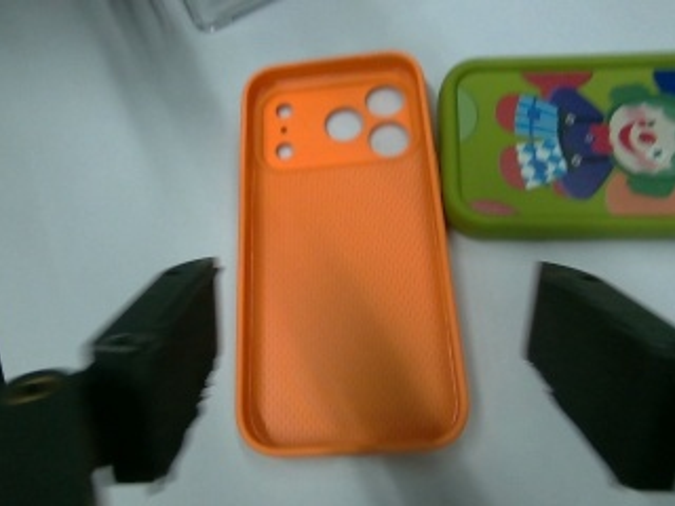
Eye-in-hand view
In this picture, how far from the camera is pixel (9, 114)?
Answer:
The camera is 23 centimetres from pixel (9, 114).
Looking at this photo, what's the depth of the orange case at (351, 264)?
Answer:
Close to 17 centimetres.
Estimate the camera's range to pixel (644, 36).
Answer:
20 centimetres, roughly.
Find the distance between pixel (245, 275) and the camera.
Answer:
17 centimetres from the camera.
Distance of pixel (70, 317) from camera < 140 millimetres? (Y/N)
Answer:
N
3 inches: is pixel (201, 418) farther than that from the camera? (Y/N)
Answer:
Y
